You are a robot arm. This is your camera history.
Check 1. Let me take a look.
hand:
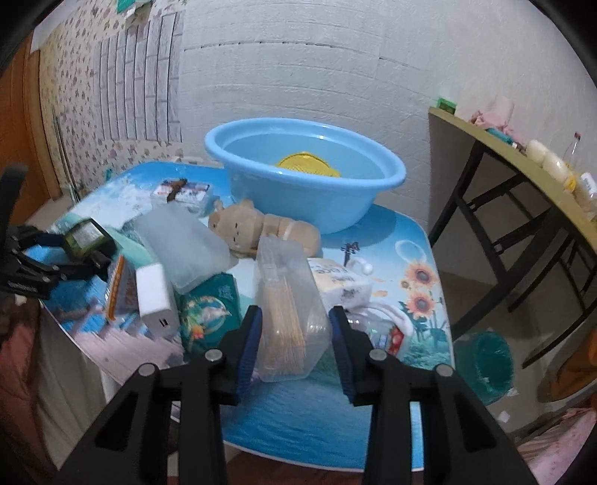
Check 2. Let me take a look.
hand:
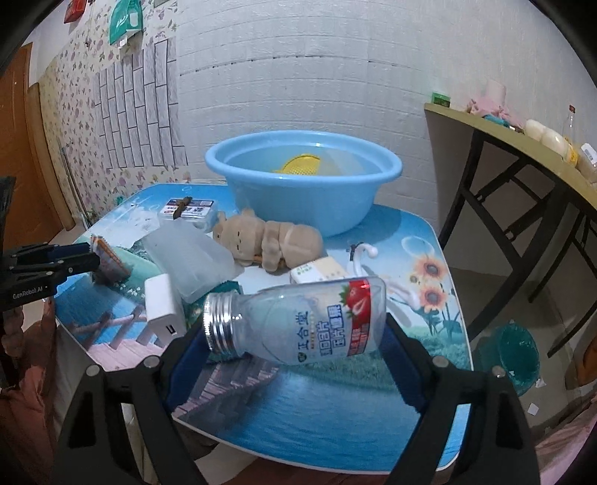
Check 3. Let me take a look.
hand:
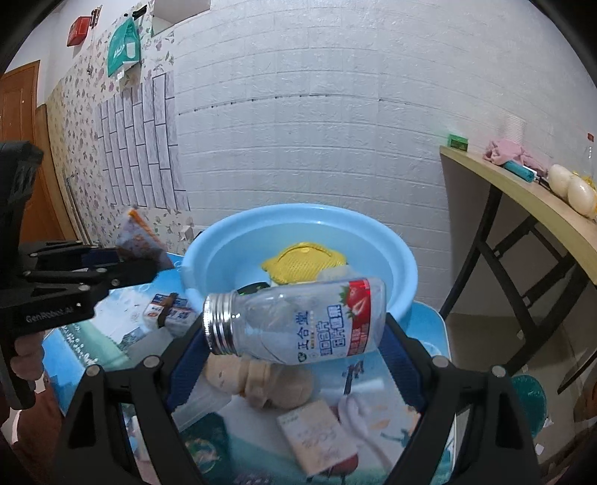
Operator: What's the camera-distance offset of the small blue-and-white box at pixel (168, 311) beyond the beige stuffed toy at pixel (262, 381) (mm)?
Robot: Around 75 mm
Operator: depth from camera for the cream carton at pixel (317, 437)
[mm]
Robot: Around 139 mm
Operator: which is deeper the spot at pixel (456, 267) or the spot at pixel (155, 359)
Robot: The spot at pixel (456, 267)
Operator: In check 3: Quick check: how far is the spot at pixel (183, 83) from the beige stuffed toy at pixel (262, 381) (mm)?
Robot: Around 896 mm
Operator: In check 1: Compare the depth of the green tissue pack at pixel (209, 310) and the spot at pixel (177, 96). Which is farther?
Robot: The spot at pixel (177, 96)
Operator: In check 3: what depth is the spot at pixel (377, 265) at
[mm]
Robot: Around 282 mm
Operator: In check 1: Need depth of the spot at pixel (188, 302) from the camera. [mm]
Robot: Around 174 mm
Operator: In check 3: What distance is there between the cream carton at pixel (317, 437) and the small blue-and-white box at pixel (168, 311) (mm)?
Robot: Around 218 mm
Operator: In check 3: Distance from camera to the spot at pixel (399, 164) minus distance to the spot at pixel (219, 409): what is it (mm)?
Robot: Around 416 mm
